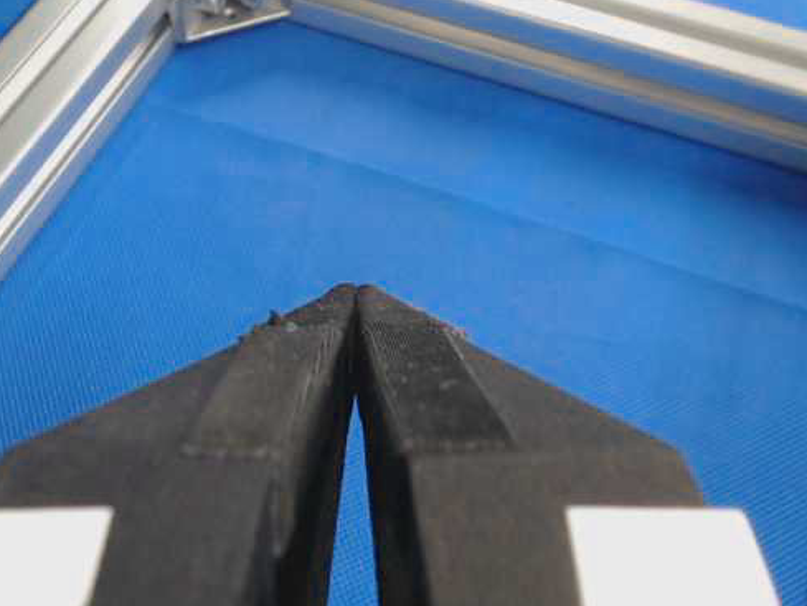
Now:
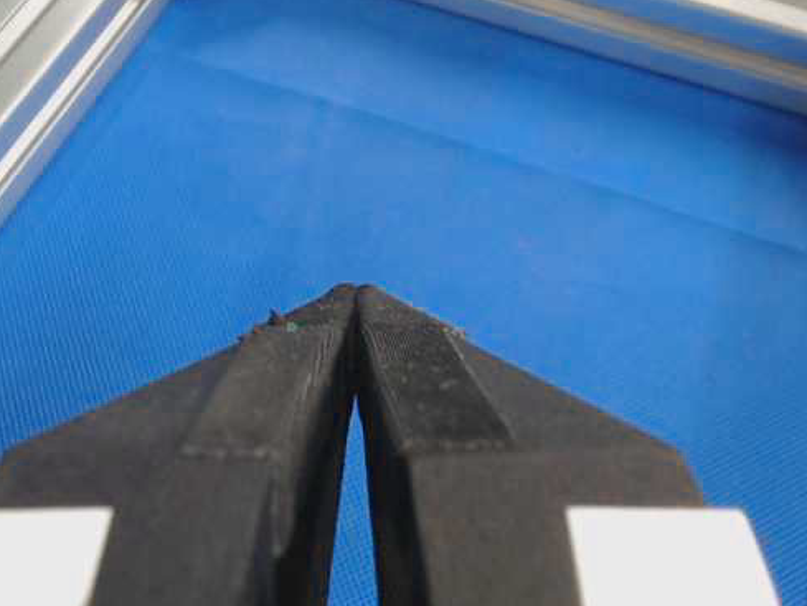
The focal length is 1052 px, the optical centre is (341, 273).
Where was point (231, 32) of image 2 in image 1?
[229, 86]
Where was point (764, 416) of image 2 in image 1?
[753, 468]
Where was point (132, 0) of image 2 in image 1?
[133, 55]
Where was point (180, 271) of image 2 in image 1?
[178, 324]
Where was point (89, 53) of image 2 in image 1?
[90, 108]
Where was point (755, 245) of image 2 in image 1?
[743, 297]
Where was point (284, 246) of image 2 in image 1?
[281, 299]
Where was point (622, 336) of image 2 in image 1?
[613, 388]
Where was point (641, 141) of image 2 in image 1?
[631, 194]
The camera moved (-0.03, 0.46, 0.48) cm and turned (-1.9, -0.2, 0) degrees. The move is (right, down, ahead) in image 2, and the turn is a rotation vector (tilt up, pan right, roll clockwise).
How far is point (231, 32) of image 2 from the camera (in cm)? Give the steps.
In image 1: (229, 86)
Lens distortion: small
Corrected for the turn = (229, 86) rotated by (1.9, 0.2, 0) degrees = (232, 50)
Parallax in y = 50 - 32 = 18 px
Pixels from centre = 50 - 273 = -223 px
Depth = (focal length * move down - pixels from centre * move ahead) / parallax = (1052 * 0.46 - (-223) * 0.48) / 18 = (483.92 - (-107.04)) / 18 = 590.96 / 18 = 32.8 cm
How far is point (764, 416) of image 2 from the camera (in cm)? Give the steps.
In image 1: (753, 468)
Lens distortion: small
Corrected for the turn = (753, 468) rotated by (1.9, 0.2, 0) degrees = (755, 432)
Parallax in y = 432 - 416 = 16 px
Pixels from centre = 432 - 273 = 159 px
Depth = (focal length * move down - pixels from centre * move ahead) / parallax = (1052 * 0.46 - 159 * 0.48) / 16 = (483.92 - 76.32) / 16 = 407.6 / 16 = 25.5 cm
